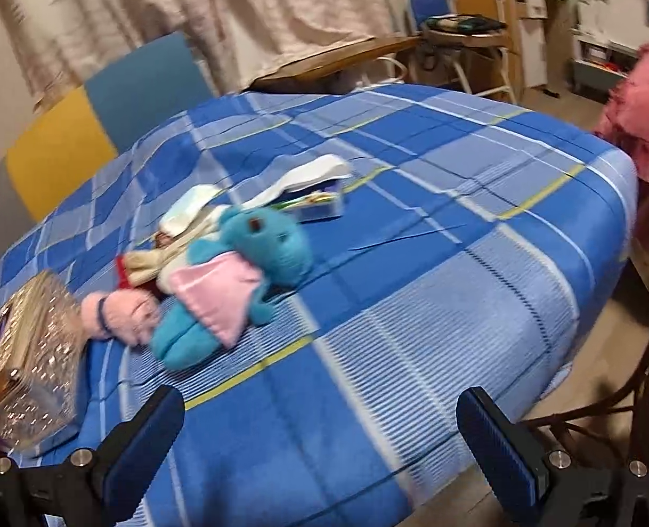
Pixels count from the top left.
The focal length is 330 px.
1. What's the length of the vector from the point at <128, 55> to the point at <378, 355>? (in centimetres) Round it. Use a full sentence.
The distance from the point at <128, 55> to the point at <378, 355> is 122cm.
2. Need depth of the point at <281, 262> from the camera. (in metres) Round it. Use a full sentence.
The point at <281, 262> lies at roughly 0.24m from the camera.
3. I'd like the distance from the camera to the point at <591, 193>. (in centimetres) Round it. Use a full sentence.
The point at <591, 193> is at a depth of 25cm.
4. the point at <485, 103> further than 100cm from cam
No.
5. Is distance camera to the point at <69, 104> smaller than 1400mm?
Yes.
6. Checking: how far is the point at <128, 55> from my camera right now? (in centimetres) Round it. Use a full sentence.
In this image, the depth of the point at <128, 55> is roughly 81cm.
